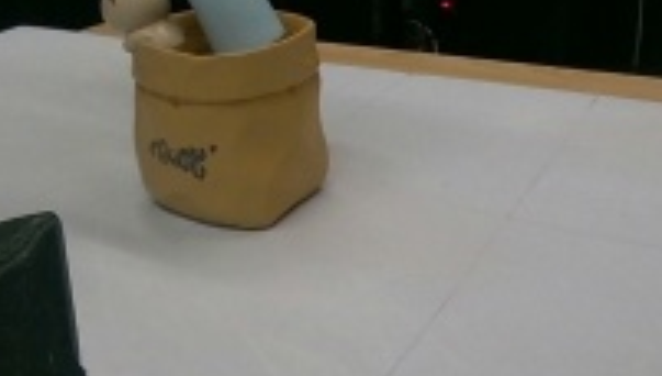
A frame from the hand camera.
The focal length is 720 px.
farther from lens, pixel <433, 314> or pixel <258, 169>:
pixel <258, 169>
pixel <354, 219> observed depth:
31 cm
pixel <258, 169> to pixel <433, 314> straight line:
10 cm
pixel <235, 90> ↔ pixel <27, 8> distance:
104 cm
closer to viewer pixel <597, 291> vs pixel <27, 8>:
pixel <597, 291>
